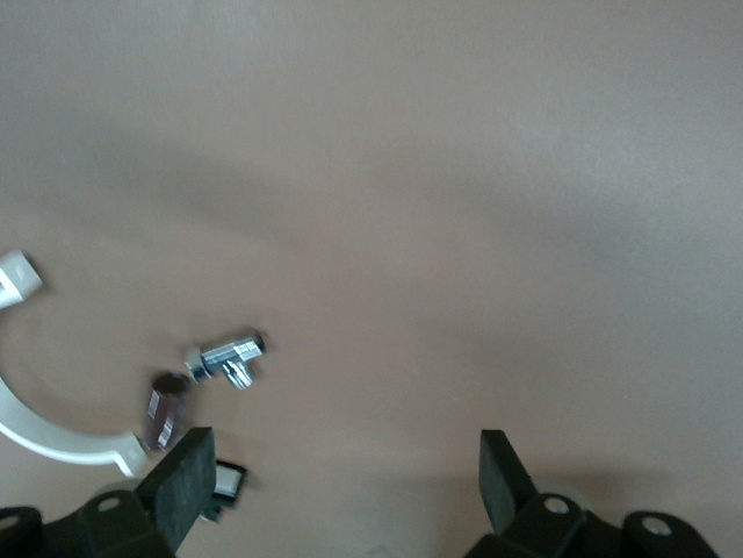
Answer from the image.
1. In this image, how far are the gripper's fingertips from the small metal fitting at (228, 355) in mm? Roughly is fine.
That's about 209 millimetres.
